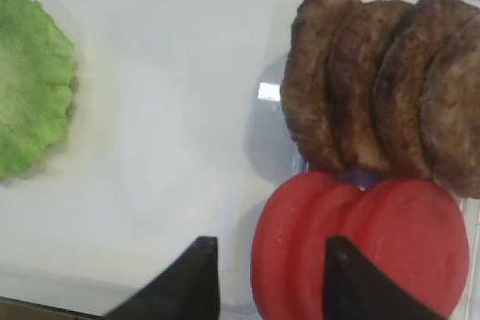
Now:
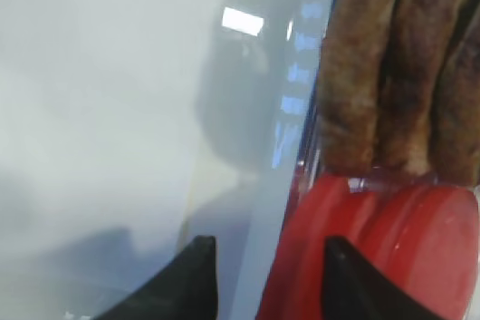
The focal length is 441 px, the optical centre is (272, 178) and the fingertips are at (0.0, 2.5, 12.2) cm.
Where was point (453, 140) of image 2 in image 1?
[390, 141]
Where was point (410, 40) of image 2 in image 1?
[335, 80]
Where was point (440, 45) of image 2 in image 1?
[356, 80]
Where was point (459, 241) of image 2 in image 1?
[431, 221]
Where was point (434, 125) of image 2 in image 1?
[375, 133]
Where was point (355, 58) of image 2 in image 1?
[297, 93]
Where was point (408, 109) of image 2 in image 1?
[345, 120]
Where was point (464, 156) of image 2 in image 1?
[401, 151]
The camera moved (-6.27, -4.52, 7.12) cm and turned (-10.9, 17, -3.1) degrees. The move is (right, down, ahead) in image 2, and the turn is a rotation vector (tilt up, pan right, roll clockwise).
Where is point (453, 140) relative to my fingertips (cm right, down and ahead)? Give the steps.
In image 1: (390, 141)
Lens distortion: small
Corrected for the turn = (390, 141) rotated by (10.9, -17, 3.1) degrees = (262, 59)
Parallax in x = 262 - 453 = -191 px
Pixels from centre = 262 - 272 = -10 px
Depth = (focal length * move right - pixels from centre * move ahead) / parallax = (441 * (-6.27) - (-10) * 7.12) / (-191) = (-2765.07 - (-71.2)) / (-191) = -2693.87 / (-191) = 14.1 cm
Right of the camera = (x - centre x) * depth / focal length = (453 - 272) * 14.1 / 441 = 5.8 cm
Down from the camera = (y - centre y) * depth / focal length = (140 - 178) * 14.1 / 441 = -1.2 cm
From the fingertips = (right, down, depth) - fingertips = (5.8, -1.2, 14.1) - (0.0, 2.5, 12.2) = (5.8, -3.7, 1.9) cm
Between the fingers? no
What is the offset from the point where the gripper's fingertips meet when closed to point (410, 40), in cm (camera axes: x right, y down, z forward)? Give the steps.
In image 1: (335, 80)
Lens distortion: small
Corrected for the turn = (335, 80) rotated by (10.9, -17, 3.1) degrees = (211, -13)
Parallax in x = 211 - 410 = -199 px
Pixels from centre = 211 - 272 = -61 px
Depth = (focal length * move right - pixels from centre * move ahead) / parallax = (441 * (-6.27) - (-61) * 7.12) / (-199) = (-2765.07 - (-434.32)) / (-199) = -2330.75 / (-199) = 11.7 cm
Right of the camera = (x - centre x) * depth / focal length = (410 - 272) * 11.7 / 441 = 3.7 cm
Down from the camera = (y - centre y) * depth / focal length = (40 - 178) * 11.7 / 441 = -3.7 cm
From the fingertips = (right, down, depth) - fingertips = (3.7, -3.7, 11.7) - (0.0, 2.5, 12.2) = (3.7, -6.2, -0.5) cm
Between the fingers? no
